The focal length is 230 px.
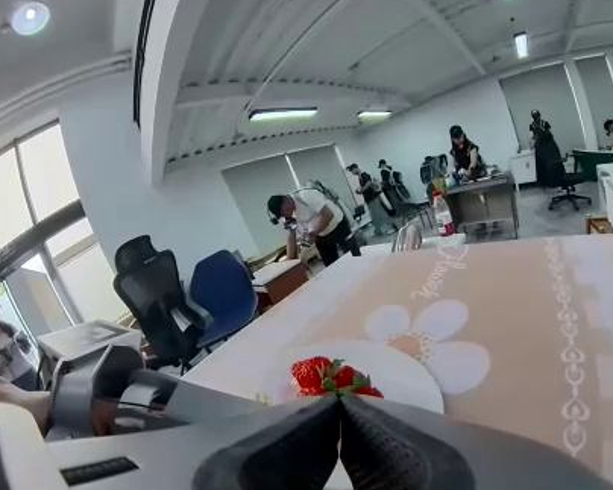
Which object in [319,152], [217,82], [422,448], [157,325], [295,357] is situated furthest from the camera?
[319,152]

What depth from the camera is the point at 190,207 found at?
12.776ft

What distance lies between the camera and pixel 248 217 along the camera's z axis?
4477 mm

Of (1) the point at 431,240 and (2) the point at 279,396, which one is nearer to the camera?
(2) the point at 279,396

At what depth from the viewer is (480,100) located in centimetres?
375.2

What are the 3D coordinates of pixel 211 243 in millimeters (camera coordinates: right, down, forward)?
(-1686, -53, 4024)

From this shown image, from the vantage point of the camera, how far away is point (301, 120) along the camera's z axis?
439.7 cm

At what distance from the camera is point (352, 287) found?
415 mm

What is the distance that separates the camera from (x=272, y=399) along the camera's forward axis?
0.223 metres

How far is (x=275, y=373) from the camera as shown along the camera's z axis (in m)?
0.268

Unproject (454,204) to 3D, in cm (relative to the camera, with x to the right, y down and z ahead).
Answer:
(200.9, -62.8, 277.6)

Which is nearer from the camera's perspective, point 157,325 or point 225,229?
point 157,325

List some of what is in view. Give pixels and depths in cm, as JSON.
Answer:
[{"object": "plate", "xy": [416, 376], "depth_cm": 16.4}]

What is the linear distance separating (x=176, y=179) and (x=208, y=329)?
336.1cm

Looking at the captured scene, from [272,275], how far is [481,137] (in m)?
5.258

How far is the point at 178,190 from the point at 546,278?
14.813ft

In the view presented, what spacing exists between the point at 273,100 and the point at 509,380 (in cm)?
365.1

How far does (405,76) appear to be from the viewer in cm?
365.5
